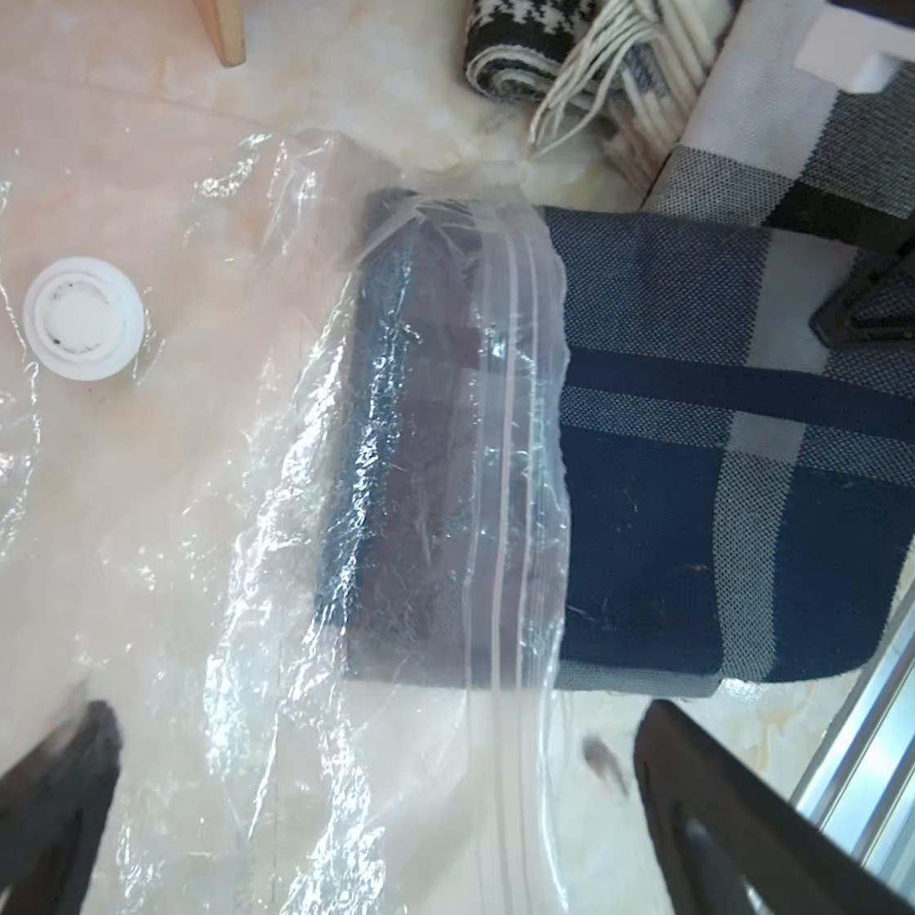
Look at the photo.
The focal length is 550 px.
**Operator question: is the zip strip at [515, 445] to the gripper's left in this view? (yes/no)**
no

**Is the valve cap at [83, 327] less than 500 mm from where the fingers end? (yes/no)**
yes

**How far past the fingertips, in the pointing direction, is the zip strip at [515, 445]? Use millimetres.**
about 104 mm

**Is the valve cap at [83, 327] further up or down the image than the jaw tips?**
up

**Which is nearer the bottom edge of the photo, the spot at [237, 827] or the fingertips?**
the spot at [237, 827]

